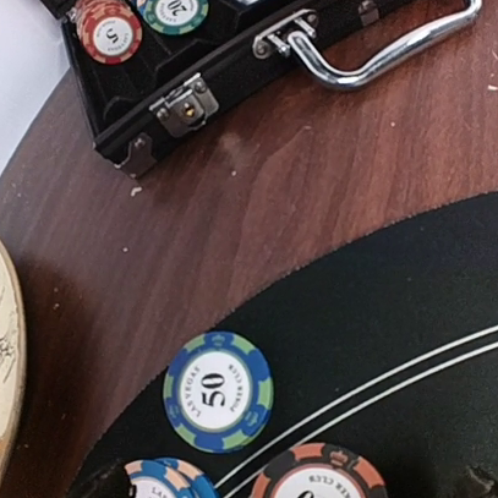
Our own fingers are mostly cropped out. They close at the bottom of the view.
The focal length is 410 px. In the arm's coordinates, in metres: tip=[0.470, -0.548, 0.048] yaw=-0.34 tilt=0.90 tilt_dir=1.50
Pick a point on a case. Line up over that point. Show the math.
Case: pixel (146, 103)
Spot straight below the gripper: (309, 489)
Error right in the picture ≈ -0.063 m
Error up in the picture ≈ 0.146 m
Picture right, in the arm's axes = (cos(yaw), sin(yaw)) = (cos(-0.34), sin(-0.34)) = (0.943, -0.333)
Picture up, in the arm's axes = (-sin(yaw), cos(yaw)) = (0.333, 0.943)
Move = error right × picture right + error up × picture up = -0.063 × (0.943, -0.333) + 0.146 × (0.333, 0.943) = (-0.011, 0.159) m
Target = tip + move = (0.470, -0.548) + (-0.011, 0.159) = (0.459, -0.389) m
Distance to move = √((-0.011)² + 0.159²) = 0.159 m
Lined up before the move (within 0.02 m)? 0.159 ≥ 0.02, so no
